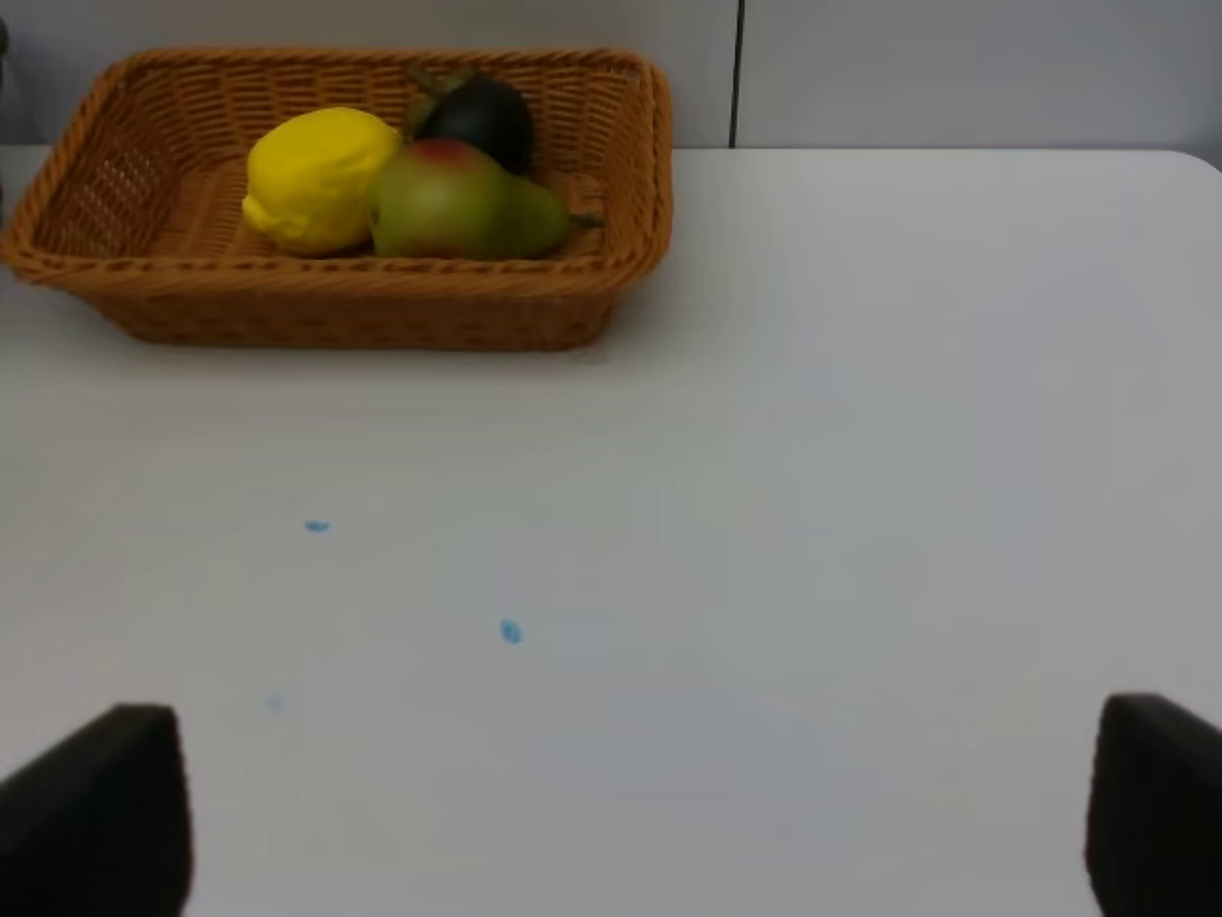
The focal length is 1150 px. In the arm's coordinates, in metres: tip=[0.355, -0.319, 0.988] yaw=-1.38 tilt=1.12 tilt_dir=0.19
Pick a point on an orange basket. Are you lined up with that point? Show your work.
Orange basket: at (346, 316)
Where the gripper would land if lowered vertically: below the image
Gap right in the image: about -0.121 m
Gap up in the image: about 0.343 m
Image right, in the arm's axes = (cos(yaw), sin(yaw)) = (cos(-1.38), sin(-1.38)) = (0.190, -0.982)
Image up, in the arm's axes = (-sin(yaw), cos(yaw)) = (0.982, 0.190)
Move = gap right * image right + gap up * image up = -0.121 * (0.190, -0.982) + 0.343 * (0.982, 0.190) = (0.314, 0.184) m
Goal = tip + move = (0.355, -0.319) + (0.314, 0.184) = (0.669, -0.135) m
Distance to move = sqrt(0.314^2 + 0.184^2) = 0.364 m
Lined up (within 0.02 m)? 0.364 >= 0.02, so no
